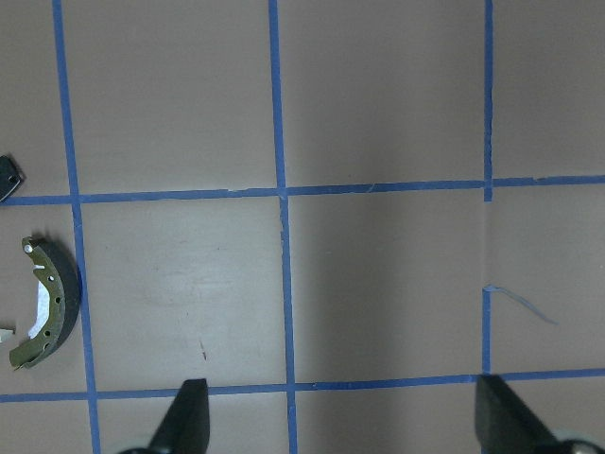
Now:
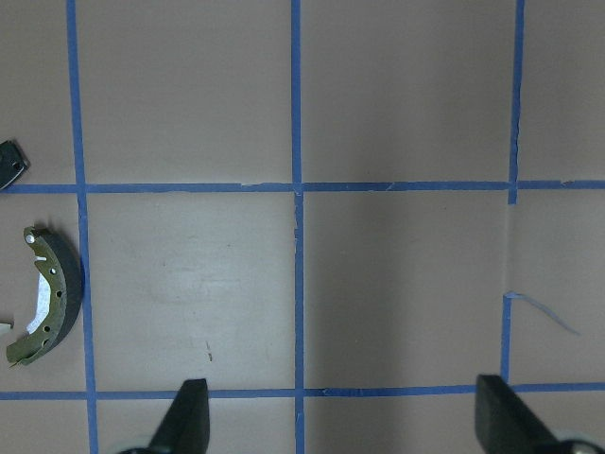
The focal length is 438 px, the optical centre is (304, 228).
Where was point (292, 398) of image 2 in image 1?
[284, 393]
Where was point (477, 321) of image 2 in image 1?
[458, 314]
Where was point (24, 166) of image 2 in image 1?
[19, 180]
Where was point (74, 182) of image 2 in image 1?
[68, 193]
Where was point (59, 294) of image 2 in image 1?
[57, 300]
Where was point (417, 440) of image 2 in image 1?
[404, 429]
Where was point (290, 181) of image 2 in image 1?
[275, 186]
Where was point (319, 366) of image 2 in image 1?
[308, 361]
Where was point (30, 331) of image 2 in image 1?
[32, 336]
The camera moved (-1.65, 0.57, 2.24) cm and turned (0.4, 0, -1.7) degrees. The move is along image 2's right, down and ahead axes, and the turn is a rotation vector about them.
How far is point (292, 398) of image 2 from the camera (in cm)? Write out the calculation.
Match in image 1: (284, 393)
Lens distortion: small
Corrected for the turn = (284, 393) rotated by (-0.4, 0, 1.7) degrees = (279, 396)
Parallax in x = 279 - 292 = -13 px
Pixels from centre = 279 - 304 = -25 px
Depth = (focal length * move right - pixels from centre * move ahead) / parallax = (438 * (-1.65) - (-25) * 2.24) / (-13) = (-722.7 - (-56)) / (-13) = -666.7 / (-13) = 51.3 cm
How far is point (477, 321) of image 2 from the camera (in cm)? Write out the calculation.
Match in image 1: (458, 314)
Lens distortion: small
Corrected for the turn = (458, 314) rotated by (-0.4, 0, 1.7) degrees = (456, 322)
Parallax in x = 456 - 477 = -21 px
Pixels from centre = 456 - 304 = 152 px
Depth = (focal length * move right - pixels from centre * move ahead) / parallax = (438 * (-1.65) - 152 * 2.24) / (-21) = (-722.7 - 340.48) / (-21) = -1063.18 / (-21) = 50.6 cm
